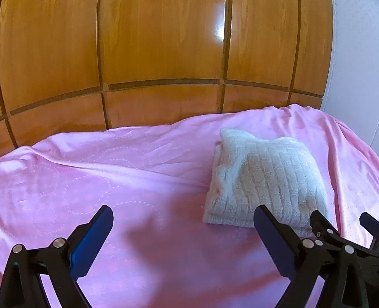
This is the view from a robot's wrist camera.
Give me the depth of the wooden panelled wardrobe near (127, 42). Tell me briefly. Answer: 40.1cm or so.
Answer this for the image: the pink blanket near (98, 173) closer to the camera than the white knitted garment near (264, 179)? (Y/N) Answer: N.
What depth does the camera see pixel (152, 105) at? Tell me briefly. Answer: Its depth is about 52.6cm.
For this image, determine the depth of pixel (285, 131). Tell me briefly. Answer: Roughly 52.2cm from the viewpoint.
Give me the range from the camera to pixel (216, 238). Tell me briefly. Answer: About 22.8cm.
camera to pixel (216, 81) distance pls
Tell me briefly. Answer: The camera is 55.5cm from pixel (216, 81).
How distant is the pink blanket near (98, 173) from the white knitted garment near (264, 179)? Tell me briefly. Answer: About 31.8cm.
